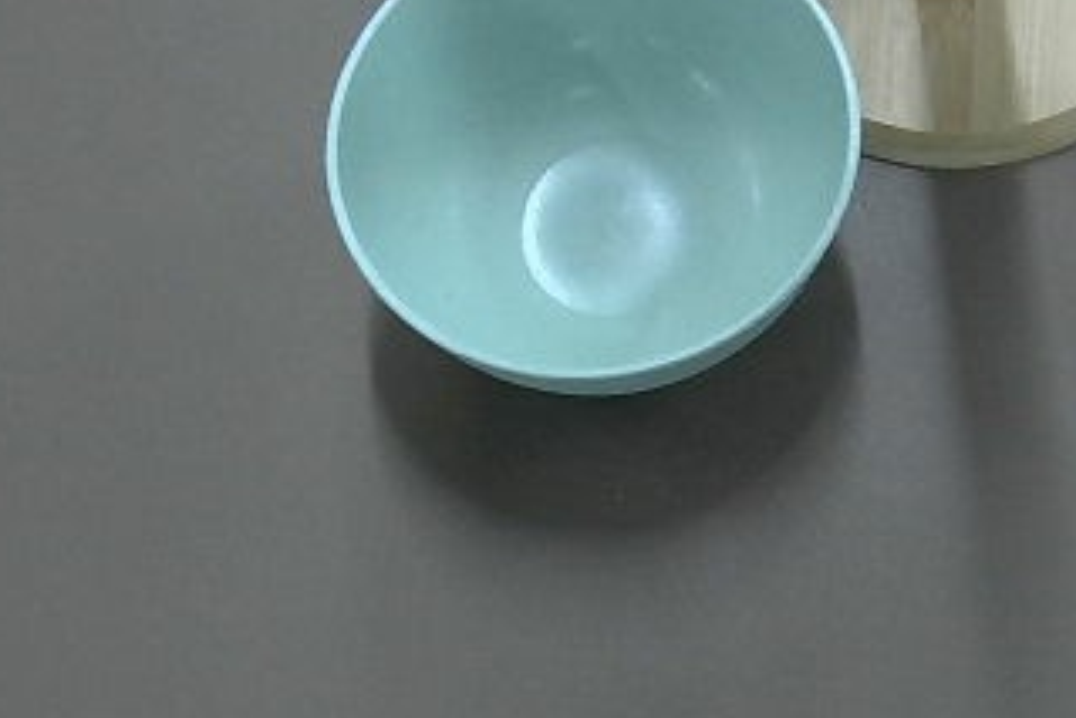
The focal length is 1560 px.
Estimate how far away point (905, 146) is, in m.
0.438
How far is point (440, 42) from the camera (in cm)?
41.3
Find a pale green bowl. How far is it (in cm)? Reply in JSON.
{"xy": [591, 129], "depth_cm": 43.7}
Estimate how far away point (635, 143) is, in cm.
43.6
